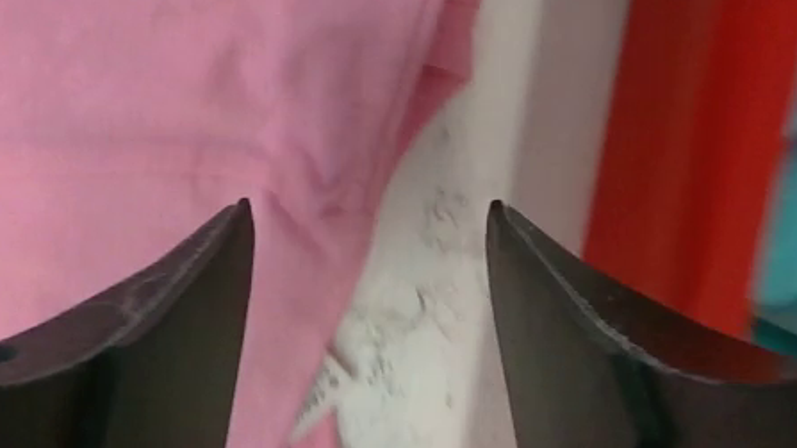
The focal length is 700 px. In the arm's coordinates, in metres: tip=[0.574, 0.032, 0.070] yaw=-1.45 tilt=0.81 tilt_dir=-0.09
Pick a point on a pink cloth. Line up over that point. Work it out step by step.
Pink cloth: at (61, 54)
Spot straight below the gripper: (333, 190)
Error right in the picture ≈ -0.069 m
Error up in the picture ≈ 0.039 m
Picture right, in the arm's axes = (cos(yaw), sin(yaw)) = (cos(-1.45), sin(-1.45)) = (0.121, -0.993)
Picture up, in the arm's axes = (-sin(yaw), cos(yaw)) = (0.993, 0.121)
Move = error right × picture right + error up × picture up = -0.069 × (0.121, -0.993) + 0.039 × (0.993, 0.121) = (0.030, 0.073) m
New position = tip + move = (0.574, 0.032) + (0.030, 0.073) = (0.604, 0.105) m
Length of the move = √(0.030² + 0.073²) = 0.079 m
Lined up already (within 0.02 m)? 0.079 ≥ 0.02, so no
